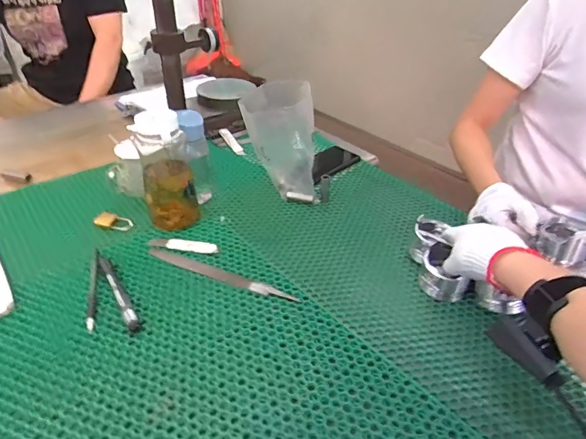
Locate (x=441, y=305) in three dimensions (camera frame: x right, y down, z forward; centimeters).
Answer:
(19.5, 11.3, 55.2)

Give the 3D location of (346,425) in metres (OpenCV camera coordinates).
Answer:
(0.052, 0.201, 0.410)

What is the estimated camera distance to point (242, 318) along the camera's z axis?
1.717 feet

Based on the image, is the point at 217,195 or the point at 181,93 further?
the point at 181,93

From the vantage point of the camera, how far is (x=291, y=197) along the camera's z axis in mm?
759

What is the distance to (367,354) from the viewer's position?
481 mm

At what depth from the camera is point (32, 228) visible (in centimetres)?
65.7

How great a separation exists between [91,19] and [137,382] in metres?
1.083

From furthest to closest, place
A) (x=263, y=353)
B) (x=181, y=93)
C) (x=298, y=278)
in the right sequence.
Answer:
(x=181, y=93) > (x=298, y=278) > (x=263, y=353)

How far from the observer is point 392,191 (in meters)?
0.799

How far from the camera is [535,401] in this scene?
0.438 meters

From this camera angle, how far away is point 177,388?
0.444 meters

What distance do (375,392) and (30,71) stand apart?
4.350ft

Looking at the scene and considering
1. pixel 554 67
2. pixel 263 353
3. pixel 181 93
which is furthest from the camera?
pixel 181 93

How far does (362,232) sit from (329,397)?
0.309 metres

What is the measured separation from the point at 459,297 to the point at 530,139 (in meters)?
0.424

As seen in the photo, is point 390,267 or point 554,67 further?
point 554,67

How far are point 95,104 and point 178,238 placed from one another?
735 millimetres

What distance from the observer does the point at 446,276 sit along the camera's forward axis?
0.549 meters

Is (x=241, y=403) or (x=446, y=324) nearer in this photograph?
(x=241, y=403)

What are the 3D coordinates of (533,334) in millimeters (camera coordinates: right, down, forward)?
(223, 106, 389)

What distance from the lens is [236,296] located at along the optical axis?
0.555 metres

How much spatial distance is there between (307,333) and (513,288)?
23.1cm
